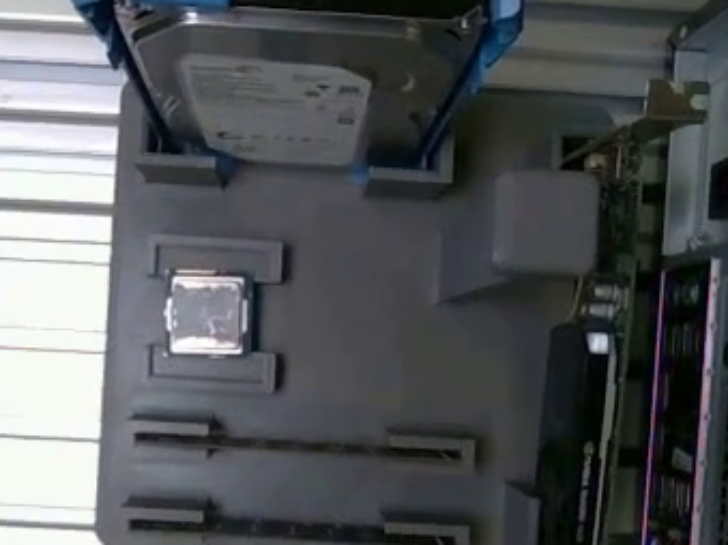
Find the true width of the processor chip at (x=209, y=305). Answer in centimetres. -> around 3.5 cm
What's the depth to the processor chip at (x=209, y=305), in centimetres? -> around 35.6 cm
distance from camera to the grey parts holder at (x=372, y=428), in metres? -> around 0.369 m
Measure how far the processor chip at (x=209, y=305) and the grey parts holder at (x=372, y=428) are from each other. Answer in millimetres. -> around 88 mm
